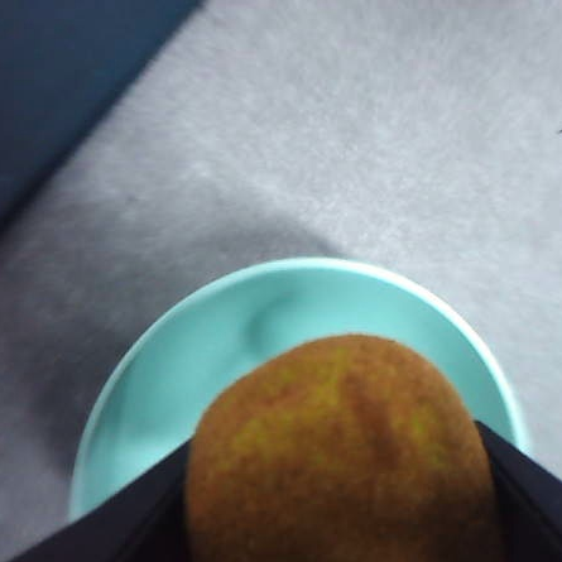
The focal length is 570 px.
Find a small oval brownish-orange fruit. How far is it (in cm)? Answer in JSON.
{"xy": [341, 490], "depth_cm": 8.1}
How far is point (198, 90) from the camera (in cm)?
21.6
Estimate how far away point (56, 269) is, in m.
0.196
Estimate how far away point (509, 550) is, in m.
0.096
